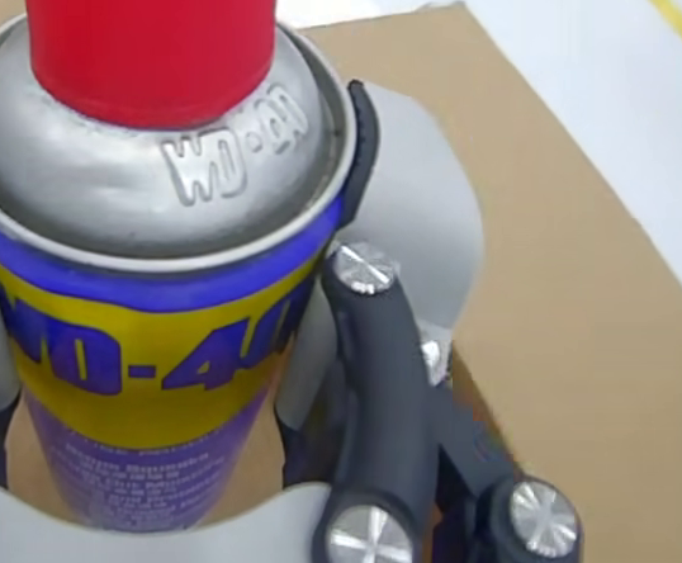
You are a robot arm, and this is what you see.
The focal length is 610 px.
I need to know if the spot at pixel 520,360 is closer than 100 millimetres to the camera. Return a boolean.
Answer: false
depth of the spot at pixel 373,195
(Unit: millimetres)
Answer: 98 millimetres
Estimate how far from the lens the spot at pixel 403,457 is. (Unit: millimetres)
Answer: 78 millimetres
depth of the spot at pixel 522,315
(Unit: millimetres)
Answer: 250 millimetres
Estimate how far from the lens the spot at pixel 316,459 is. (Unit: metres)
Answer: 0.09 metres
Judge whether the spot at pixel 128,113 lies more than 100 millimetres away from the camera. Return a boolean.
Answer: false
